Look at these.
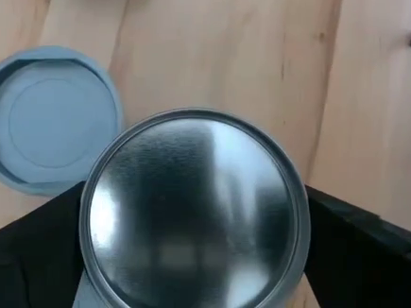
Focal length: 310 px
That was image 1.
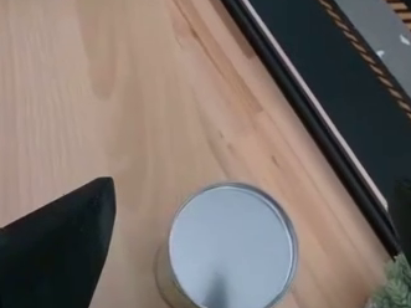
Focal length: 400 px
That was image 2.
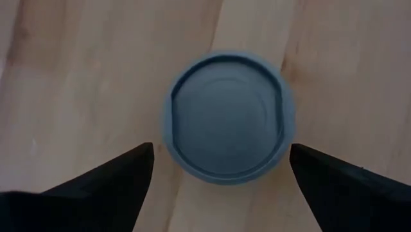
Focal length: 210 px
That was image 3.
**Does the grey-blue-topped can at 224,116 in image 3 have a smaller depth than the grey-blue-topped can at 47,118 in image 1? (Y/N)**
Y

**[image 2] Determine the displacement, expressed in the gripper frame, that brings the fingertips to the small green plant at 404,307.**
Right: 15.5 cm, down: 22.8 cm, forward: 18.5 cm

